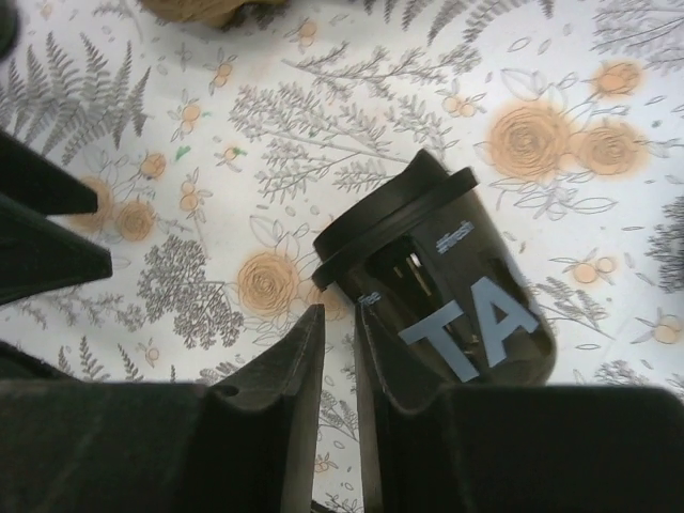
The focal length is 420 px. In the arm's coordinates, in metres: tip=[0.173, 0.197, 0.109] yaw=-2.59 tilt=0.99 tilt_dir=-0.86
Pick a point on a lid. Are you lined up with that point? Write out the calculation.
Lid: at (390, 211)
Going straight down, the gripper lands at: (380, 311)
Gap right in the picture ≈ 0.017 m
Gap up in the picture ≈ 0.039 m
Picture right, in the arm's axes = (cos(yaw), sin(yaw)) = (cos(-2.59), sin(-2.59)) = (-0.852, -0.524)
Picture up, in the arm's axes = (-sin(yaw), cos(yaw)) = (0.524, -0.852)
Move = gap right * picture right + gap up * picture up = 0.017 * (-0.852, -0.524) + 0.039 * (0.524, -0.852) = (0.006, -0.042) m
Goal = tip + move = (0.173, 0.197) + (0.006, -0.042) = (0.179, 0.155) m
Length of the move = sqrt(0.006^2 + (-0.042)^2) = 0.042 m
Lined up (within 0.02 m)? 0.042 >= 0.02, so no
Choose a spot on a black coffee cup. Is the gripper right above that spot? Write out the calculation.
Black coffee cup: at (417, 253)
Going straight down, the gripper lands at: (380, 311)
Gap right in the picture ≈ 0.027 m
Gap up in the picture ≈ 0.022 m
Picture right, in the arm's axes = (cos(yaw), sin(yaw)) = (cos(-2.59), sin(-2.59)) = (-0.852, -0.524)
Picture up, in the arm's axes = (-sin(yaw), cos(yaw)) = (0.524, -0.852)
Move = gap right * picture right + gap up * picture up = 0.027 * (-0.852, -0.524) + 0.022 * (0.524, -0.852) = (-0.011, -0.033) m
Goal = tip + move = (0.173, 0.197) + (-0.011, -0.033) = (0.162, 0.164) m
Length of the move = sqrt((-0.011)^2 + (-0.033)^2) = 0.035 m
Lined up (within 0.02 m)? 0.035 >= 0.02, so no
